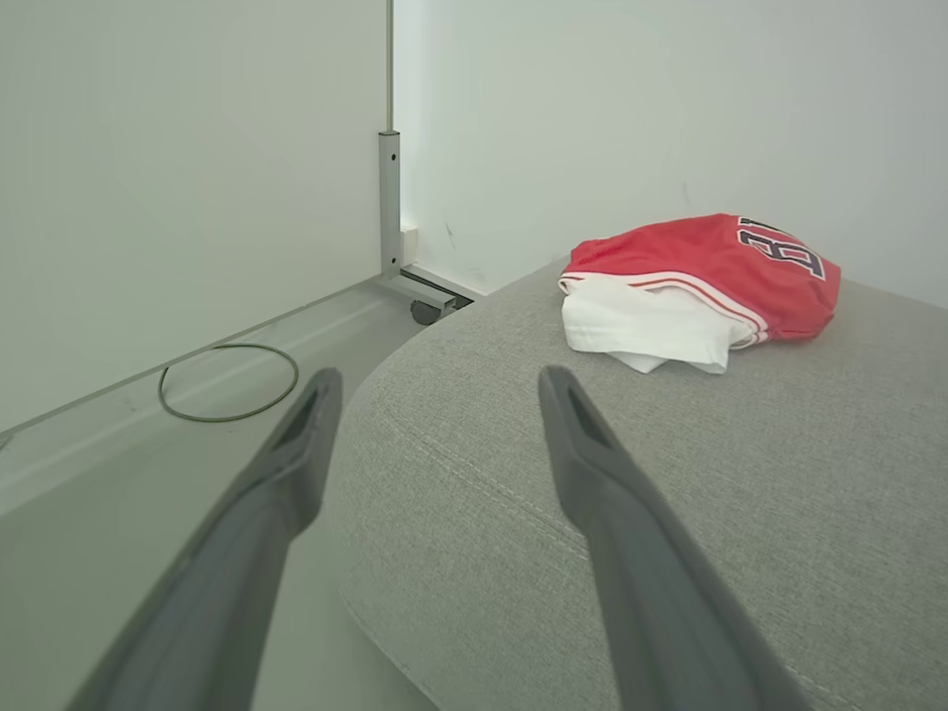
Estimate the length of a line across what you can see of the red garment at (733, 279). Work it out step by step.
True span ≈ 17.6 cm
Edges: (604, 239), (833, 311)
Apparent span = √((833 − 604)² + (311 − 239)²) = 240 px
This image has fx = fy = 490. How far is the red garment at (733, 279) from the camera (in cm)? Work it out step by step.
Depth = focal length × true span ÷ apparent span = 490 × 17.6 ÷ 240 = 35.9 cm
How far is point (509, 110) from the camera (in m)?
0.858
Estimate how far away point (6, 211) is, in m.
0.553
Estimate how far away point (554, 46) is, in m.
0.770
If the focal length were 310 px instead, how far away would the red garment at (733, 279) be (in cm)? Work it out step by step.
Depth = focal length × true span ÷ apparent span = 310 × 17.6 ÷ 240 = 22.7 cm
